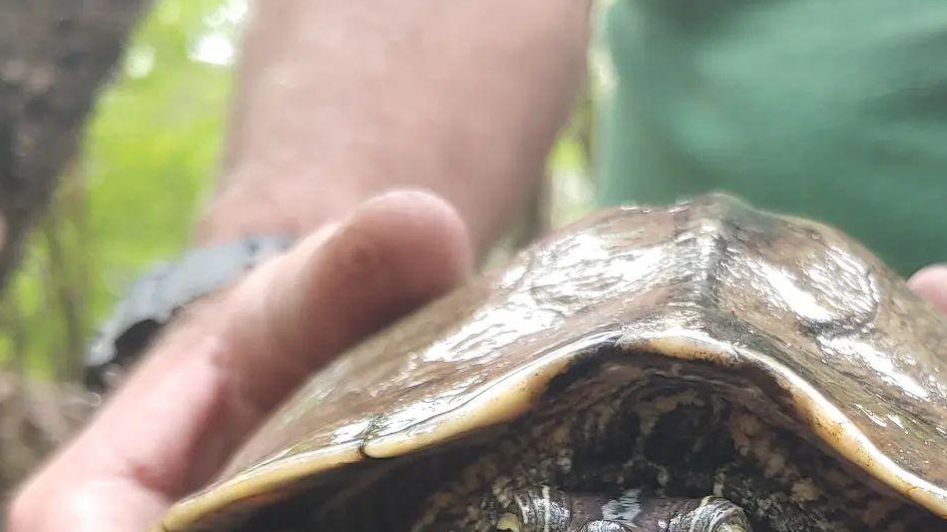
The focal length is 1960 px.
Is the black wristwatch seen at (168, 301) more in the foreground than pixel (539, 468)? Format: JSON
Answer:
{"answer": false}
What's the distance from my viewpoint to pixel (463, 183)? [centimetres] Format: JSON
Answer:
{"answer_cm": 50.1}
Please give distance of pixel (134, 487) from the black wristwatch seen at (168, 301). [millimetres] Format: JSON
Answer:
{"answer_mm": 74}
